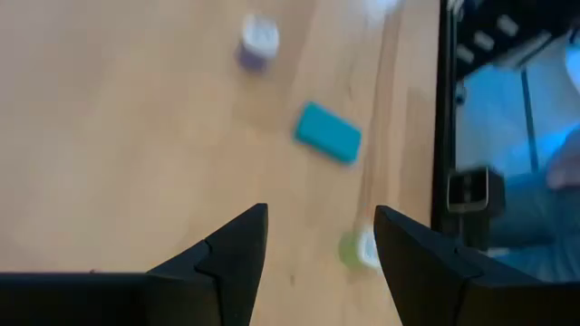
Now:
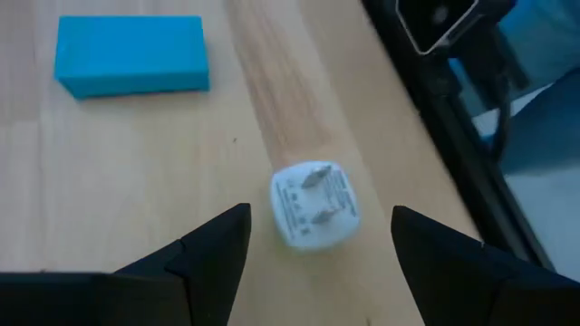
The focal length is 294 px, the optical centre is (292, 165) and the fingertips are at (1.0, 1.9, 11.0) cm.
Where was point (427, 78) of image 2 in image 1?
[444, 221]
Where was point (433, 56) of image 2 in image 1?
[452, 212]
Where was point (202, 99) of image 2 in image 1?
[341, 170]
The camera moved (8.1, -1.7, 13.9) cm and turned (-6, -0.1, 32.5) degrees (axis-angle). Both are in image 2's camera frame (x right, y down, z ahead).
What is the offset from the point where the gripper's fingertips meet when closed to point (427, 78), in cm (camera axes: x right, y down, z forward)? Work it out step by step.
In image 1: (444, 221)
Lens distortion: small
Corrected for the turn = (444, 221) rotated by (6, 0.1, -32.5) degrees = (443, 101)
Parallax in y = 101 - 78 = 23 px
Pixels from centre = 101 - 165 = -64 px
Depth = (focal length × move down - pixels from centre × move ahead) / parallax = (294 × (-1.7) - (-64) × 13.9) / 23 = (-499.8 - (-889.6)) / 23 = 389.8 / 23 = 16.9 cm
Right of the camera = (x - centre x) × depth / focal length = (427 - 292) × 16.9 / 294 = 7.8 cm
Down from the camera = (y - centre y) × depth / focal length = (78 - 165) × 16.9 / 294 = -5.0 cm
From the fingertips = (right, down, depth) - fingertips = (7.8, -5.0, 16.9) - (1.0, 1.9, 11.0) = (6.8, -6.9, 5.9) cm
Between the fingers? no
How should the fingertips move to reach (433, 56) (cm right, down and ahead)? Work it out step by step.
In image 1: (452, 212)
Lens distortion: small
Corrected for the turn = (452, 212) rotated by (6, 0.1, -32.5) degrees = (445, 89)
Parallax in y = 89 - 56 = 33 px
Pixels from centre = 89 - 165 = -76 px
Depth = (focal length × move down - pixels from centre × move ahead) / parallax = (294 × (-1.7) - (-76) × 13.9) / 33 = (-499.8 - (-1056.4)) / 33 = 556.6 / 33 = 16.9 cm
Right of the camera = (x - centre x) × depth / focal length = (433 - 292) × 16.9 / 294 = 8.1 cm
Down from the camera = (y - centre y) × depth / focal length = (56 - 165) × 16.9 / 294 = -6.3 cm
From the fingertips = (right, down, depth) - fingertips = (8.1, -6.3, 16.9) - (1.0, 1.9, 11.0) = (7.1, -8.2, 5.9) cm
Between the fingers? no
